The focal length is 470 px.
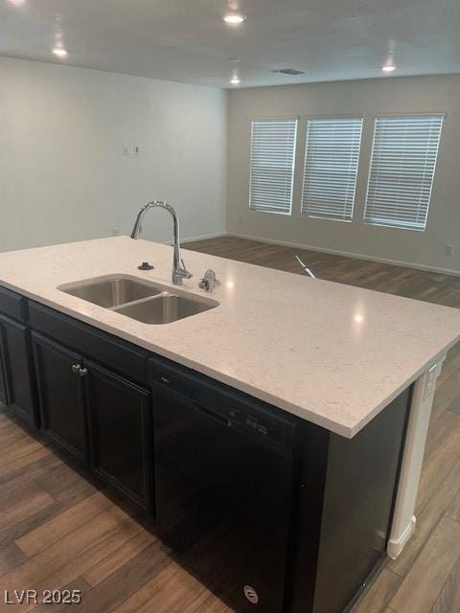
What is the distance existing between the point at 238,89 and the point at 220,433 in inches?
291

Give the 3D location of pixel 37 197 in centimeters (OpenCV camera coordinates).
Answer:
(-239, -135, 581)

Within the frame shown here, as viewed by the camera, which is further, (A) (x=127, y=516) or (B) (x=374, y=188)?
(B) (x=374, y=188)

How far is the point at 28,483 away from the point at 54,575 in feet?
1.87

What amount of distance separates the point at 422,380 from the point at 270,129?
21.8ft

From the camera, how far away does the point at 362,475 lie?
1.42m

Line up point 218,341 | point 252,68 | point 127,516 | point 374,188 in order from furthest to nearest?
point 374,188
point 252,68
point 127,516
point 218,341

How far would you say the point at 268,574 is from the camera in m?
1.40

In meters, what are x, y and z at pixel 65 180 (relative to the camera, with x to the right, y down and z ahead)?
(-2.12, -1.63, 6.02)

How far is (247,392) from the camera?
1297mm

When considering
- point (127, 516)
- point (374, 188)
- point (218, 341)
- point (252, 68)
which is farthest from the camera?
point (374, 188)

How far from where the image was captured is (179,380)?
1.50 metres

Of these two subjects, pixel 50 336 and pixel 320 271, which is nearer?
pixel 50 336

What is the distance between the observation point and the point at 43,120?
222 inches

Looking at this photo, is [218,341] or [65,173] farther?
[65,173]

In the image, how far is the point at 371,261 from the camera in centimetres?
674

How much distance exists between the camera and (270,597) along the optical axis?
142cm

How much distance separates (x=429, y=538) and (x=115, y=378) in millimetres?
1463

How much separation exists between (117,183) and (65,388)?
5056 mm

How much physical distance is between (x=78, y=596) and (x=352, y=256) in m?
6.09

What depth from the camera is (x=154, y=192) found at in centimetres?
712

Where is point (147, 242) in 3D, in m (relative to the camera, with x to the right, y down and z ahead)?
(-0.55, -0.42, 3.11)

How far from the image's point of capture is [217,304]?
1981 mm
